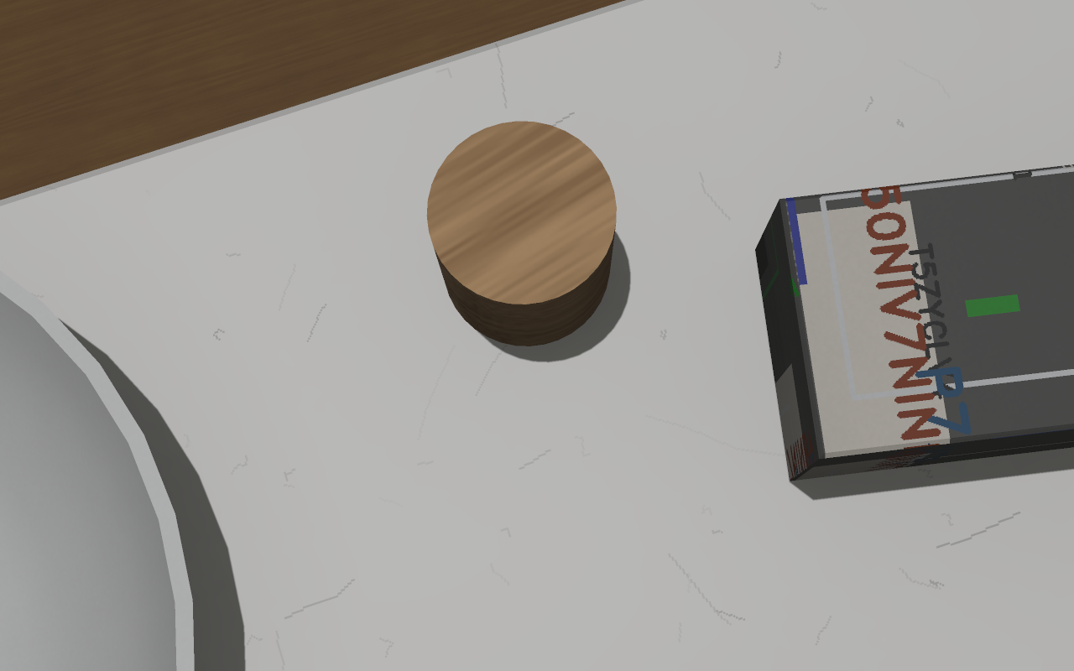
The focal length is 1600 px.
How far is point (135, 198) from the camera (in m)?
0.318
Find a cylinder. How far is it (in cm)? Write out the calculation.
Position in the image: (523, 231)
Edges: (438, 260), (615, 204)
Size in the image = sqrt((615 - 438)^2 + (260 - 204)^2) = 186 px
True size ≈ 3.2 cm
Distance from the camera = focal length * true size / size in the image = 1600 * 3.2 / 186 = 27.5 cm
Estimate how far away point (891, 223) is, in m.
0.276
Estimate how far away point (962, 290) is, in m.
0.274
